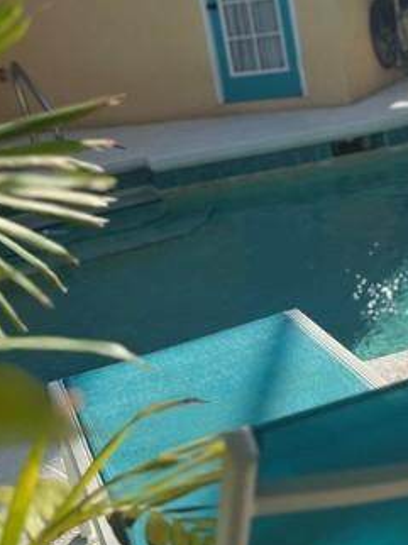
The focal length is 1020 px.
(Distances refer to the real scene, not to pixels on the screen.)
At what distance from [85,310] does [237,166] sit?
275cm

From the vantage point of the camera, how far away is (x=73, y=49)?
10.3m

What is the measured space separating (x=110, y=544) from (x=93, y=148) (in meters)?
0.84

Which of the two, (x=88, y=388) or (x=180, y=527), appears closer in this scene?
(x=180, y=527)

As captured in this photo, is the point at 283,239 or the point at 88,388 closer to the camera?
the point at 88,388

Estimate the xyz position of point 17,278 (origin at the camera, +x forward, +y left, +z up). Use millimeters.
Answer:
(1290, 225, -5)

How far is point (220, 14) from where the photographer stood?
9.55m

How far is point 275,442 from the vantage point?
107cm

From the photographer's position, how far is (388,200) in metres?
6.62

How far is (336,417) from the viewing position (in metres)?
1.09

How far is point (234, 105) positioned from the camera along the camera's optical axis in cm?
974

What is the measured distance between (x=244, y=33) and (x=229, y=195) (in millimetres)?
2440

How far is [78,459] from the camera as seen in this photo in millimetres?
2315

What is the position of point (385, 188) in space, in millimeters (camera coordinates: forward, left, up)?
(6964, -1247, 571)

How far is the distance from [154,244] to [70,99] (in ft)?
13.6

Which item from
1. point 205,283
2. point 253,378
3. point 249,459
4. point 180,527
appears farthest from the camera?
point 205,283

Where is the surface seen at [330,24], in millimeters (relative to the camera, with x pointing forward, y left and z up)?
(8842, -1117, 2194)

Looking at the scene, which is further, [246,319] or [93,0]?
[93,0]

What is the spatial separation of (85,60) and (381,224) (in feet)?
16.9

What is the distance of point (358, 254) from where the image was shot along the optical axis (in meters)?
5.60

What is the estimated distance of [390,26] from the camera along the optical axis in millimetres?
9540

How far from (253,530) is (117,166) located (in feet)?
22.7

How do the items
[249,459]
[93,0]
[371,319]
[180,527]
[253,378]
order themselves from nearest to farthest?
[249,459], [180,527], [253,378], [371,319], [93,0]
